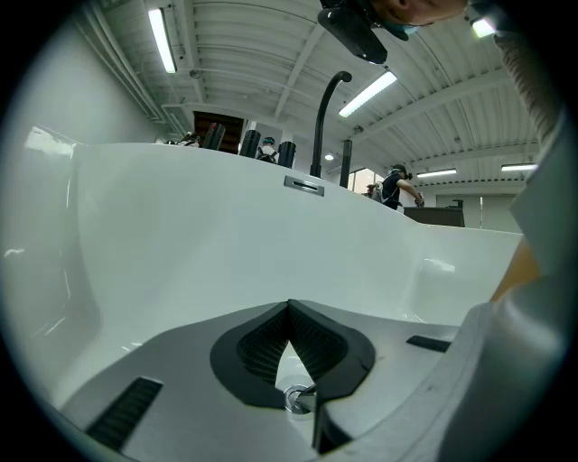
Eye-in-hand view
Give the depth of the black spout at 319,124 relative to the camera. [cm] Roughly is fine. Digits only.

37

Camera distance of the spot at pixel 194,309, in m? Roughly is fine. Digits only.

0.24

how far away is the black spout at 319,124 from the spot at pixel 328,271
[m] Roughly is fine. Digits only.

0.45

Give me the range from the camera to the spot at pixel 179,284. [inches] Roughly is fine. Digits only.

9

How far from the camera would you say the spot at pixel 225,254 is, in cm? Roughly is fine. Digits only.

27

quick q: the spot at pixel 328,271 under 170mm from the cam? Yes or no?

No

